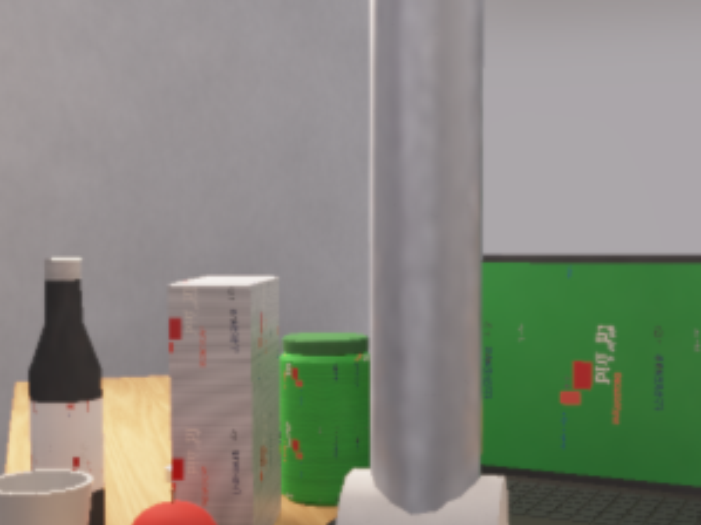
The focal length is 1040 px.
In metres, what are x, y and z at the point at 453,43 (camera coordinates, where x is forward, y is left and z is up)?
(0.496, -0.048, 0.102)

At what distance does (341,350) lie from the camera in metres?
0.94

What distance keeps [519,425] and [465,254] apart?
1.821 feet

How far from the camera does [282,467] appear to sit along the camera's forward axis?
967 mm

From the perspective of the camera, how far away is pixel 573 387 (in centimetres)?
99.8

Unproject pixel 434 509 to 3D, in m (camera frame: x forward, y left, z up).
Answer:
(0.494, -0.040, -0.118)

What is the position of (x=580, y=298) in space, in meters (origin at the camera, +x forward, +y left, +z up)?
(1.001, -0.219, -0.036)

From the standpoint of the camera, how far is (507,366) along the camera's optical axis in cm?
102.8

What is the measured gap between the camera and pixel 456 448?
1.631ft

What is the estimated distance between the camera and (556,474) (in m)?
1.00

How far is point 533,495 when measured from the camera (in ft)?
3.07

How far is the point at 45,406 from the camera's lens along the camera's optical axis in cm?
82.9

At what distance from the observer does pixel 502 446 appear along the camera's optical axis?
1.02 meters
